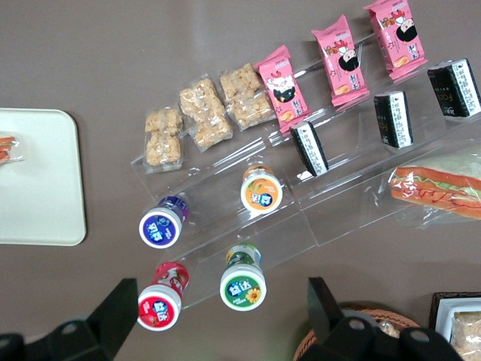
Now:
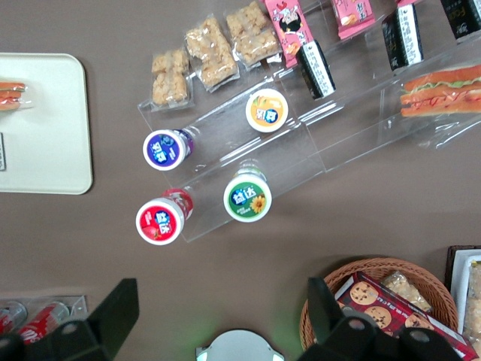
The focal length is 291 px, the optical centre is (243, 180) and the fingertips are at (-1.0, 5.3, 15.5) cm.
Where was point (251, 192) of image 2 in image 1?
[246, 285]
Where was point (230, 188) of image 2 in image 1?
[226, 280]
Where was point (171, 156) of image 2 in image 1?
[167, 236]
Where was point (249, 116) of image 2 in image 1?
[243, 199]
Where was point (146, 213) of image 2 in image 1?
[145, 303]
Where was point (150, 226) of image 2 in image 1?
[148, 315]
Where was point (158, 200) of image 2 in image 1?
[156, 289]
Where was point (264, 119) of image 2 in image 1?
[258, 202]
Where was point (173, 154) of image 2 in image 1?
[170, 234]
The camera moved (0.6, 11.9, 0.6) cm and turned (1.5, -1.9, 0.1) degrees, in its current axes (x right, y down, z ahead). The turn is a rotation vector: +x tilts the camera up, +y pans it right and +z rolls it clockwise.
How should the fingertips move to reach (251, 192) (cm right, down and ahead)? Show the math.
Match in image 1: (246, 285)
Lens distortion: small
With the camera's turn undone = (246, 285) rotated by (-1.5, 1.9, -0.1) degrees = (256, 294)
Disparity in y = 294 − 192 = 102 px
Pixels from centre = 294 − 180 = 114 px
Depth = (focal length × move down − pixels from centre × move ahead) / disparity = (291 × 11.9 − 114 × 0.6) / 102 = (3462.9 − 68.4) / 102 = 3394.5 / 102 = 33.3 cm
Right of the camera = (x − centre x) × depth / focal length = (251 − 243) × 33.3 / 291 = 0.9 cm
Down from the camera = (y − centre y) × depth / focal length = (192 − 180) × 33.3 / 291 = 1.4 cm
Offset = (right, down, depth) − fingertips = (0.9, 1.4, 33.3) − (-1.0, 5.3, 15.5) = (1.9, -3.9, 17.8) cm
Would the fingertips close on that exact spot? no
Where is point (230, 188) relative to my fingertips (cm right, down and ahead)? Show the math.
Match in image 1: (226, 280)
Lens distortion: small
With the camera's turn undone = (226, 280) rotated by (-1.5, 1.9, -0.1) degrees = (236, 288)
Disparity in y = 288 − 188 = 100 px
Pixels from centre = 288 − 180 = 108 px
Depth = (focal length × move down − pixels from centre × move ahead) / disparity = (291 × 11.9 − 108 × 0.6) / 100 = (3462.9 − 64.8) / 100 = 3398.1 / 100 = 34.0 cm
Right of the camera = (x − centre x) × depth / focal length = (230 − 243) × 34.0 / 291 = -1.5 cm
Down from the camera = (y − centre y) × depth / focal length = (188 − 180) × 34.0 / 291 = 0.9 cm
Offset = (right, down, depth) − fingertips = (-1.5, 0.9, 34.0) − (-1.0, 5.3, 15.5) = (-0.5, -4.4, 18.5) cm
Would the fingertips close on that exact spot? no
